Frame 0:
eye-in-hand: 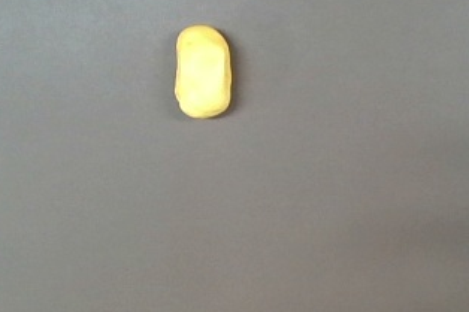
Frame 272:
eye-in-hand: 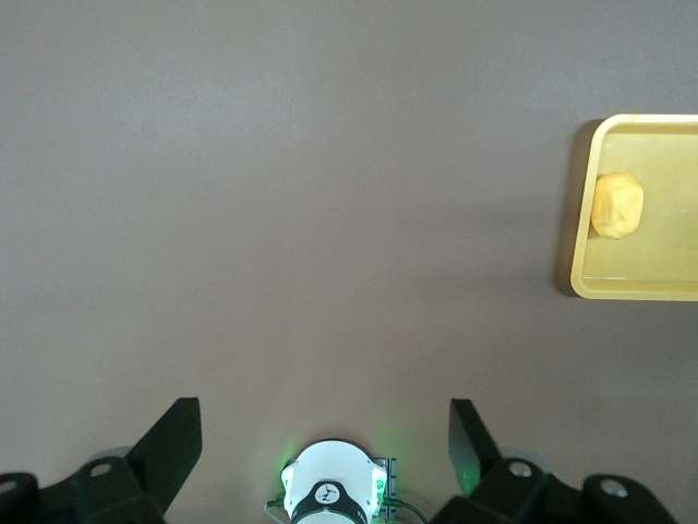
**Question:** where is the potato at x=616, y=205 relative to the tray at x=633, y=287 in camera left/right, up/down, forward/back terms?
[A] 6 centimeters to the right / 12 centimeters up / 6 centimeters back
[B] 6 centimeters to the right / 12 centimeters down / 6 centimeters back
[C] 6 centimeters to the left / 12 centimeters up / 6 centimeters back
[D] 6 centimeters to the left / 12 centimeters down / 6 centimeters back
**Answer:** C

